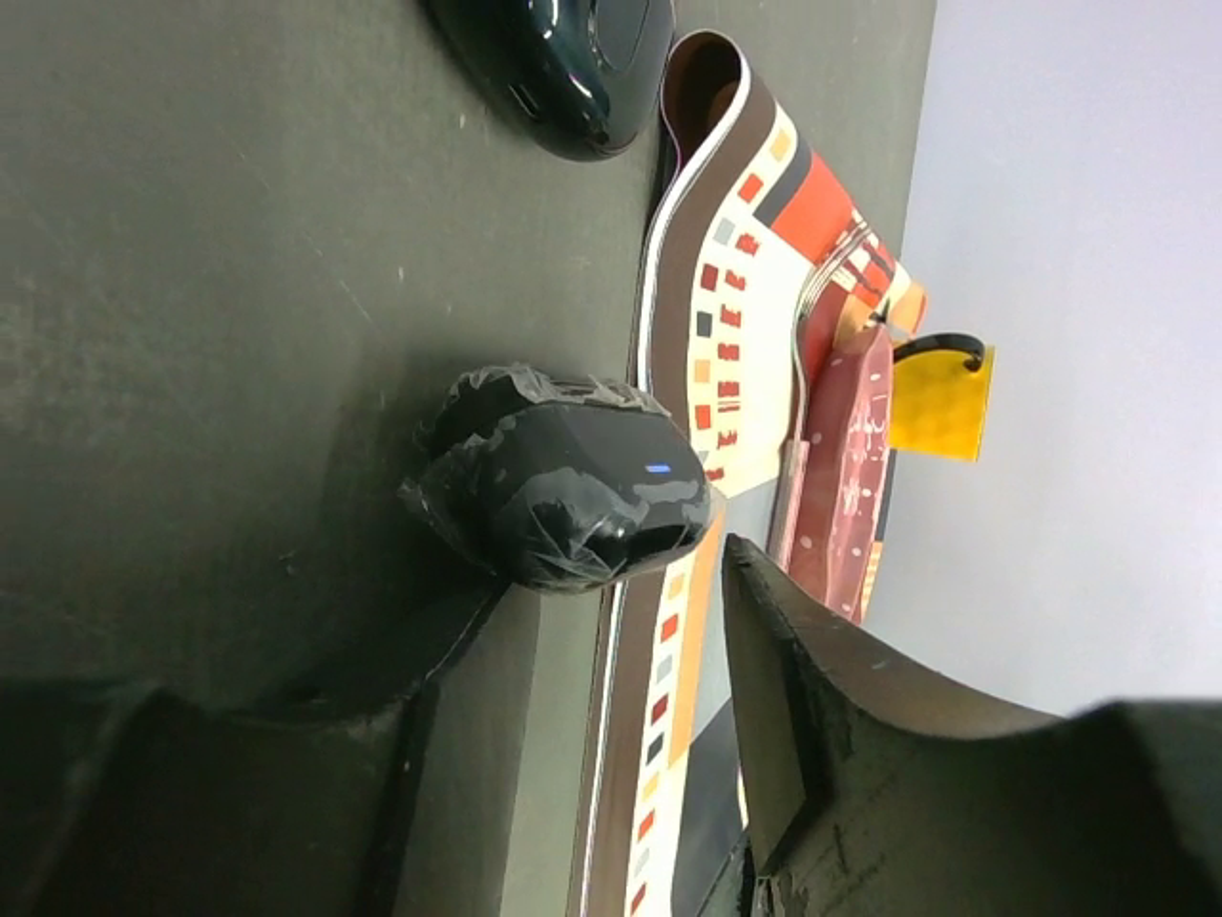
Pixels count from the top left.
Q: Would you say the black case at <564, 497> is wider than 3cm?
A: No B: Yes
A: B
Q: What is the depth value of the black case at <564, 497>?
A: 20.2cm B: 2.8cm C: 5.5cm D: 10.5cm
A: D
